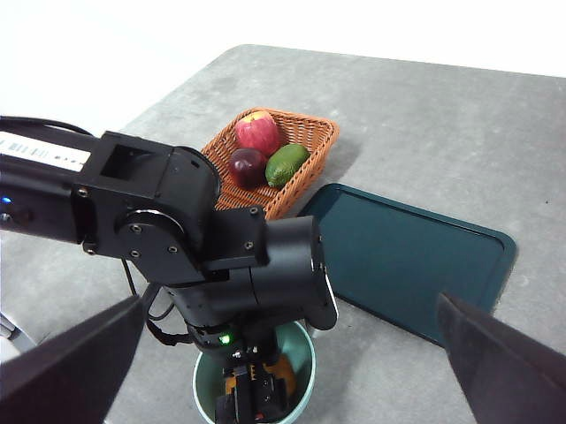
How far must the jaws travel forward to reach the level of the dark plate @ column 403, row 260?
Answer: 32.5 centimetres
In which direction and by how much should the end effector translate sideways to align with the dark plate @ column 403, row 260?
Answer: 13.7 centimetres to the right
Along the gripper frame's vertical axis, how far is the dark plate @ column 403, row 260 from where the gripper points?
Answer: 15.9 centimetres down
